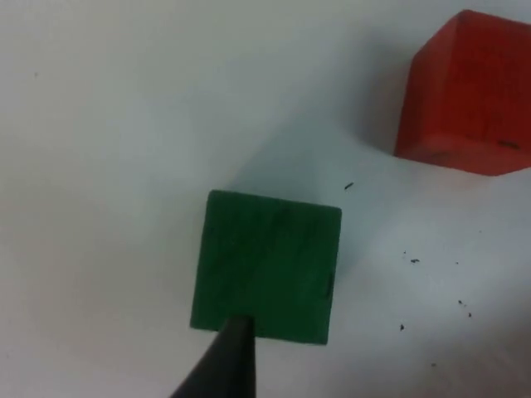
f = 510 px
Q1. Looking at the picture, what's the actual width of the green cube at (268, 256)? [centimetres]
A1. It's about 4.8 centimetres across.

Q2. From the camera, how far is the green cube at (268, 256)? [centimetres]
A2. Close to 17.8 centimetres.

Q3. What's the spatial distance between the green cube at (268, 256) and the red cube at (465, 122)? [centimetres]
A3. About 8.7 centimetres apart.

Q4. What's the z-distance of the red cube at (465, 122) from the camera? [centimetres]
A4. It's roughly 18.7 centimetres from the lens.

